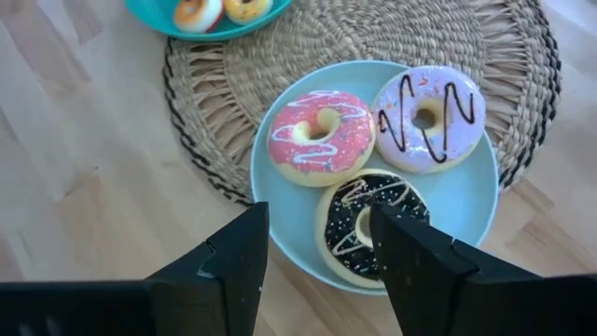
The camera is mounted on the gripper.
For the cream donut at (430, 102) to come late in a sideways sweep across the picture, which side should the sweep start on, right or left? left
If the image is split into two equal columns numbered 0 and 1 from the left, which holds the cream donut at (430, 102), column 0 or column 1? column 1
